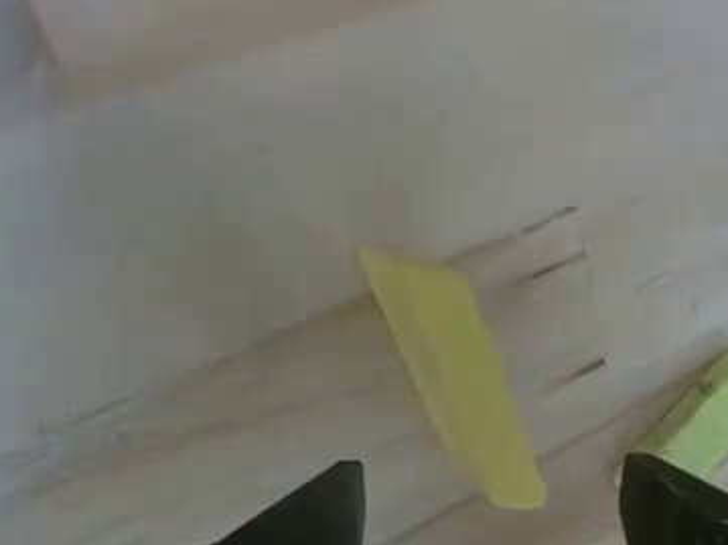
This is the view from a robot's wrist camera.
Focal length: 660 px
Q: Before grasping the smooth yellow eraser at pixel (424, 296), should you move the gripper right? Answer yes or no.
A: No
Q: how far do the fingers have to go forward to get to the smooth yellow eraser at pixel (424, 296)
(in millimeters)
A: 19 mm
